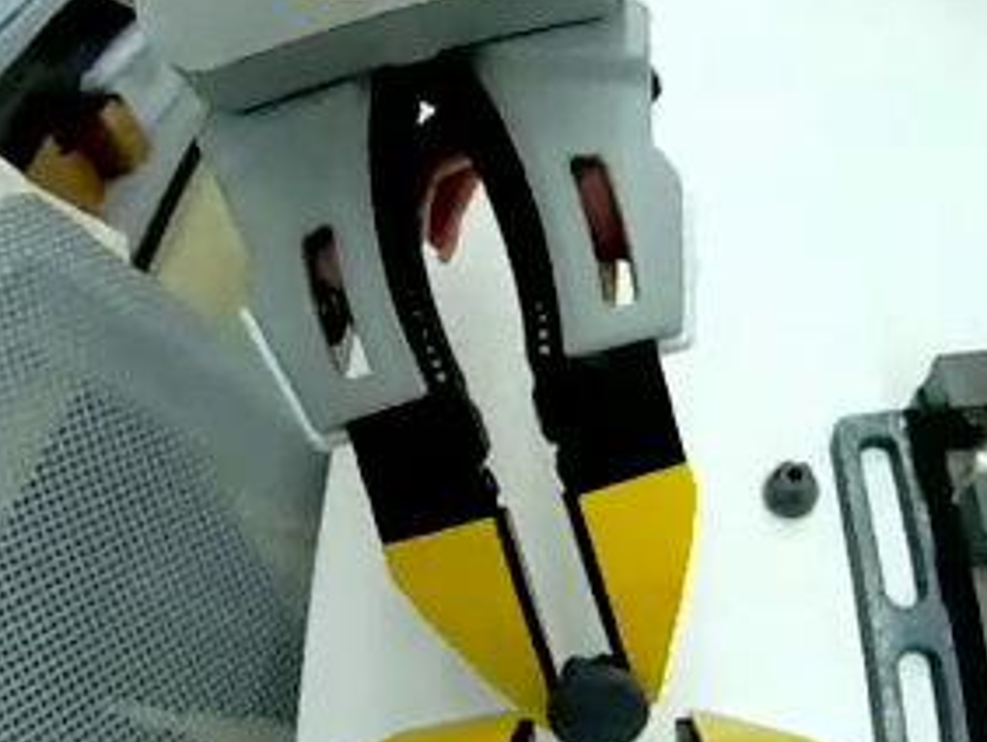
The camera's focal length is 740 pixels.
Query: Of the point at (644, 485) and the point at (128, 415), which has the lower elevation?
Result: point at (128, 415)
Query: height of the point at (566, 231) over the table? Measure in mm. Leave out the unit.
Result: 140
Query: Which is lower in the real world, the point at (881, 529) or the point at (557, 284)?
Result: point at (881, 529)
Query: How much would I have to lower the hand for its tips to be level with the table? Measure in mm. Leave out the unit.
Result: 88
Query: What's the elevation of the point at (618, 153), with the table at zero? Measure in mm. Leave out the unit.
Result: 147
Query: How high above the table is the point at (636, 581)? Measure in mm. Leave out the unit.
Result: 103
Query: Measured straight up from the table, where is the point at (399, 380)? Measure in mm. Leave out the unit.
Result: 131
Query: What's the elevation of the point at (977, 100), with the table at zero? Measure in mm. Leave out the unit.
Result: 0
